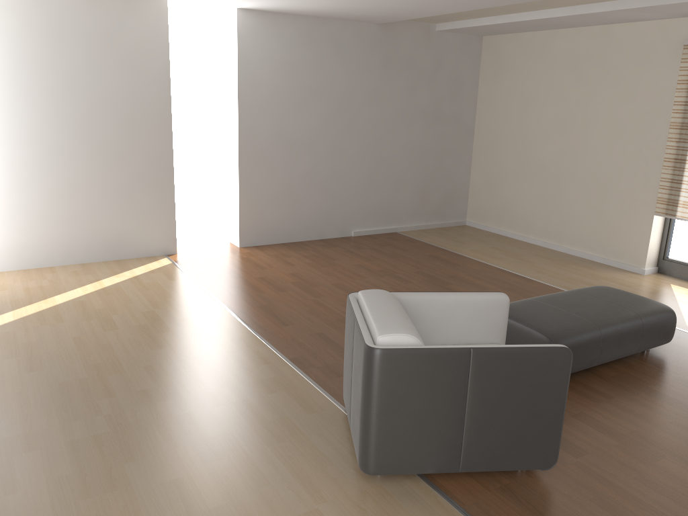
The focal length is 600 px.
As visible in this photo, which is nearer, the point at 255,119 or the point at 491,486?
the point at 491,486

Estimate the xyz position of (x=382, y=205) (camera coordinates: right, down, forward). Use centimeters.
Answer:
(49, -67, 759)

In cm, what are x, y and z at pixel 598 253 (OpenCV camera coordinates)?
(284, -5, 665)

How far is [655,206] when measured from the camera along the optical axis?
6030mm

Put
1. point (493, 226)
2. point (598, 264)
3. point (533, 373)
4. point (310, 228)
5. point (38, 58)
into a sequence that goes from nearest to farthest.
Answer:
point (533, 373), point (38, 58), point (598, 264), point (310, 228), point (493, 226)

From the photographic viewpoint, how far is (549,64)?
22.8ft

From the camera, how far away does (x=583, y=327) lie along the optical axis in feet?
12.2

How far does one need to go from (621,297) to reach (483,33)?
14.8 feet

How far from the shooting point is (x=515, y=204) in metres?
7.61

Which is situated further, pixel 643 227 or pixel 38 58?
pixel 643 227

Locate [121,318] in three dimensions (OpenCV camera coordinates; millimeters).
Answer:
(-1672, 458, 4486)

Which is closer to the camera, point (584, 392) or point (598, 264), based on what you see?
point (584, 392)

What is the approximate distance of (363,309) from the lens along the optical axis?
9.57 ft

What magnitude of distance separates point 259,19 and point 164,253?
2636mm

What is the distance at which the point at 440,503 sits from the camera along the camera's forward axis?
2552 millimetres

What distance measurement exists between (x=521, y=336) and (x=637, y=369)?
2.87 ft

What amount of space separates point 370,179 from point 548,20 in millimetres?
2627

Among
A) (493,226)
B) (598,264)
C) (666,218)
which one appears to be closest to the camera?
(666,218)

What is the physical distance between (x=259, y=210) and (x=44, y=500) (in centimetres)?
452

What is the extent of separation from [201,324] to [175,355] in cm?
56

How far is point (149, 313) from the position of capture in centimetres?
461

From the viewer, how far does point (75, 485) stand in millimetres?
2582

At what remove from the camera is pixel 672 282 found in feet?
19.6
